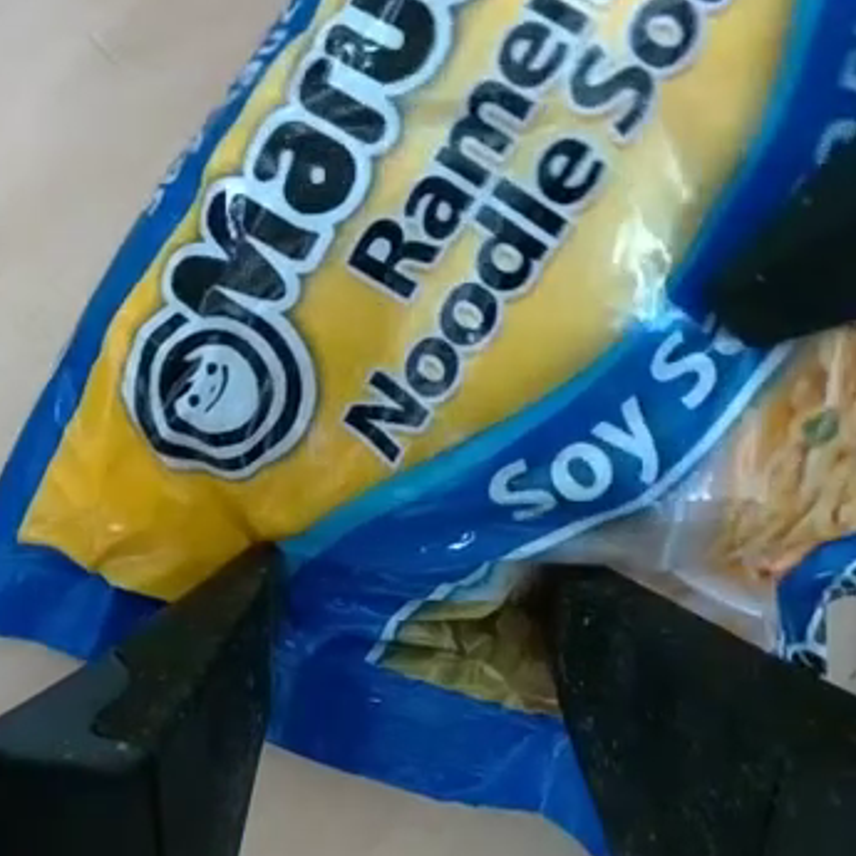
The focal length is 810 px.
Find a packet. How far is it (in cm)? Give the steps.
Location: (400, 373)
Endpoints: (169, 172), (732, 420)
Span in pixels = sqrt((732 - 169)^2 + (420 - 172)^2) = 615 px
Real span: about 6.7 cm
Depth = focal length * real span / span in pixels = 810 * 6.7 / 615 = 8.8 cm
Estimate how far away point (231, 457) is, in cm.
9.1
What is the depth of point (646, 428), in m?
0.085
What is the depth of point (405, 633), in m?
0.104
